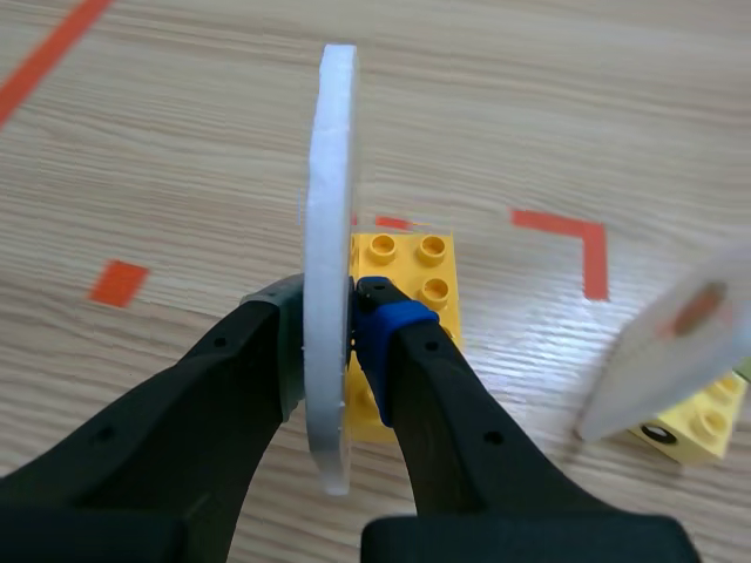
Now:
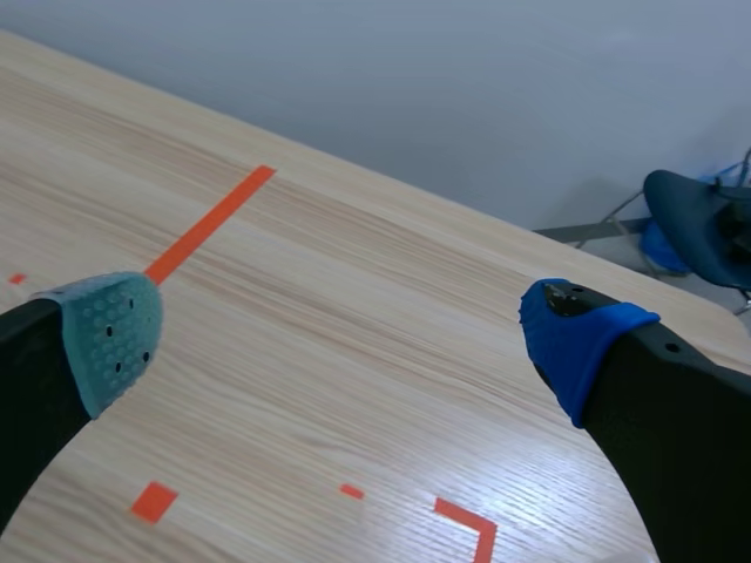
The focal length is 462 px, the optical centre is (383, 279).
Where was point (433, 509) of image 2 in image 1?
[511, 223]
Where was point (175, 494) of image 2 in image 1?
[146, 270]
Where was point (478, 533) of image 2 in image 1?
[580, 239]
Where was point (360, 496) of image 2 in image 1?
[406, 226]
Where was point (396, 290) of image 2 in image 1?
out of view
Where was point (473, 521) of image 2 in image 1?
[570, 228]
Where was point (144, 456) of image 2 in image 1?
[94, 236]
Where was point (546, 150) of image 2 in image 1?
out of view
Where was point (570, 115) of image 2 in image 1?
out of view
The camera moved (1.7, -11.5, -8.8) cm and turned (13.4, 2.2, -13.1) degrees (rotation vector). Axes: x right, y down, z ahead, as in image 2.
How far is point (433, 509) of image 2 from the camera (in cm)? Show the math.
Same point in image 1: (511, 223)
Lens distortion: small
Without the rotation = (511, 223) rotated by (-13.4, -2.2, 13.1) degrees = (490, 359)
Parallax in y = 359 − 509 = -150 px
Pixels from centre = 359 − 279 = 80 px
Depth = (focal length × move down − pixels from centre × move ahead) / parallax = (462 × (-11.5) − 80 × (-8.8)) / (-150) = (-5313 − (-704)) / (-150) = -4609 / (-150) = 30.7 cm
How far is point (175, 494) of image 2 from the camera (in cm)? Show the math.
Same point in image 1: (146, 270)
Lens distortion: small
Without the rotation = (146, 270) rotated by (-13.4, -2.2, 13.1) degrees = (117, 322)
Parallax in y = 322 − 494 = -172 px
Pixels from centre = 322 − 279 = 43 px
Depth = (focal length × move down − pixels from centre × move ahead) / parallax = (462 × (-11.5) − 43 × (-8.8)) / (-172) = (-5313 − (-378.4)) / (-172) = -4934.6 / (-172) = 28.7 cm
